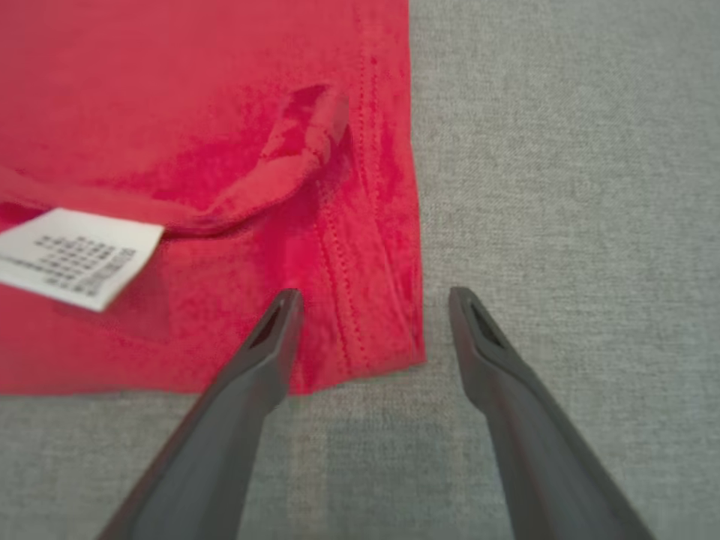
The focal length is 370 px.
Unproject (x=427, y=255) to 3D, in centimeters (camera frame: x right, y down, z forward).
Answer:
(2.1, -0.4, 11.5)

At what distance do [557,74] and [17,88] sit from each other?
19.8 centimetres

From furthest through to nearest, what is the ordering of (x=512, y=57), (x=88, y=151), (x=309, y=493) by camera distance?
(x=512, y=57) → (x=88, y=151) → (x=309, y=493)

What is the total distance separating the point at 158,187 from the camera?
0.379 feet

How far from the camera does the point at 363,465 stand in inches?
3.84

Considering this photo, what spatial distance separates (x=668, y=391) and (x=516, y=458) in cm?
7.7

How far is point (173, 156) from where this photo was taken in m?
0.119

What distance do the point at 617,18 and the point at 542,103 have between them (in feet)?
0.231

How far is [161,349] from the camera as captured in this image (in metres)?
0.104

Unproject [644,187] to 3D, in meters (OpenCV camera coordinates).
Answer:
(0.100, -0.029, 0.127)

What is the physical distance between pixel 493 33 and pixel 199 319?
154mm

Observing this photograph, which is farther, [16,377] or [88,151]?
[88,151]

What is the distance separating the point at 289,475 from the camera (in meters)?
0.096

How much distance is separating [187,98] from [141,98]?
16 millimetres

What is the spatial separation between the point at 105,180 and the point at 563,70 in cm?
17.0

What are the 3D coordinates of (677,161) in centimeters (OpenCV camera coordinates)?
(11.7, -4.0, 13.2)

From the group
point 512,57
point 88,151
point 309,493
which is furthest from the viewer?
point 512,57

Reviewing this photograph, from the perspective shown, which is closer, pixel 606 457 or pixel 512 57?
pixel 606 457

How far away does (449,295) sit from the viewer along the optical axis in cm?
10.7

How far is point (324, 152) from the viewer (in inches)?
4.27

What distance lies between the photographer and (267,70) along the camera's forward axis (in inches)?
5.25

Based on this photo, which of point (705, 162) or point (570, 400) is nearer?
point (570, 400)

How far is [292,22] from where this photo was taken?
0.457 ft
